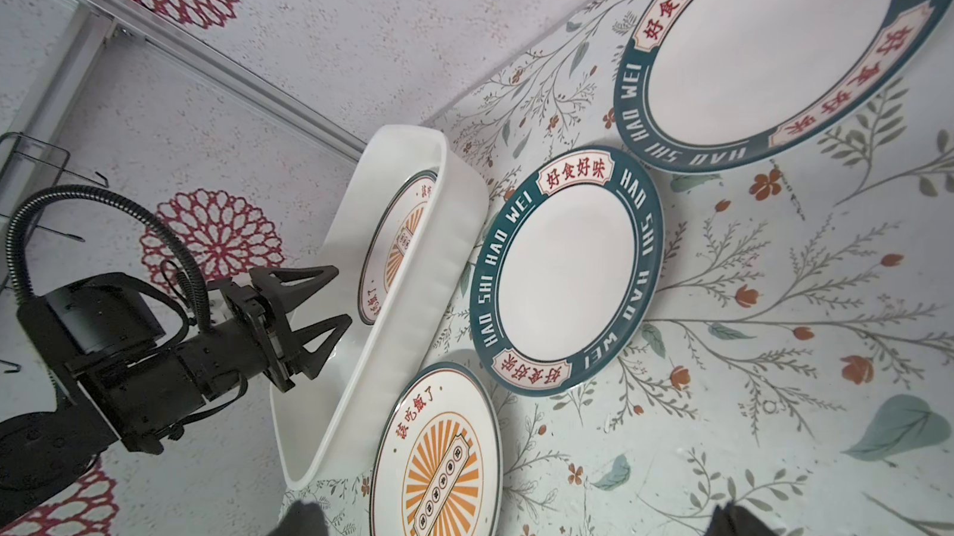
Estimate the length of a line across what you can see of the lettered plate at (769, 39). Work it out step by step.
Actual span: about 17.0 cm
Edge pixels: (620, 63), (904, 63)
Apparent span = 904 - 620 = 284 px
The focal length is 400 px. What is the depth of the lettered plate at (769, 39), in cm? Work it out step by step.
Distance from the camera = focal length * actual span / apparent span = 400 * 17.0 / 284 = 23.9 cm
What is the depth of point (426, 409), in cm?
37.3
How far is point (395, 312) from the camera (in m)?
0.356
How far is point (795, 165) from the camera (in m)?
0.212
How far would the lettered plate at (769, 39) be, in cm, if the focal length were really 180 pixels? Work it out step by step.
Distance from the camera = focal length * actual span / apparent span = 180 * 17.0 / 284 = 10.8 cm
